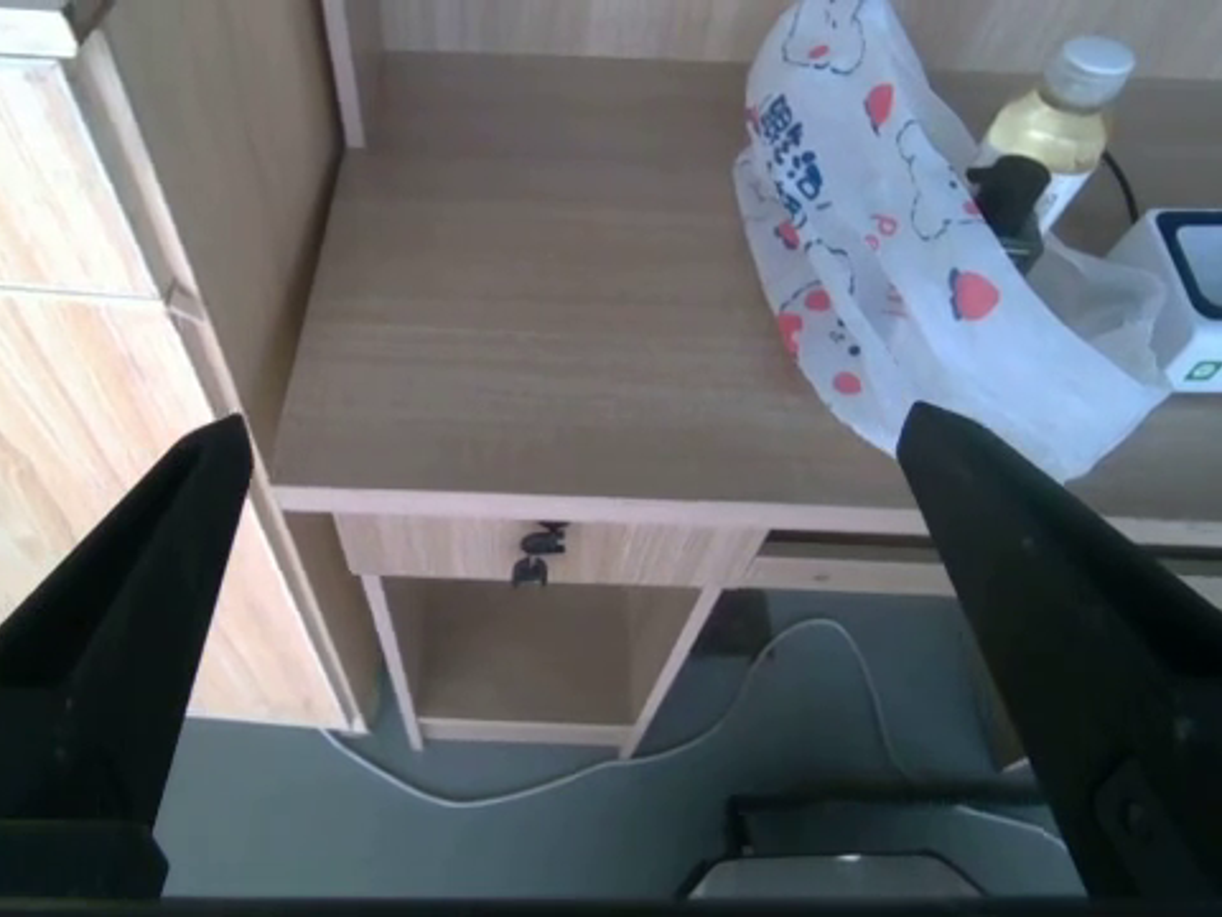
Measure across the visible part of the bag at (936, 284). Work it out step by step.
True span ~ 32.6 cm
Endpoints: (747, 90), (1102, 455)
Apparent span = sqrt((1102 - 747)**2 + (455 - 90)**2) = 509 px
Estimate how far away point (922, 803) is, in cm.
107.6
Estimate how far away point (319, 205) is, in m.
0.651
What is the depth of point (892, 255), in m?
0.480
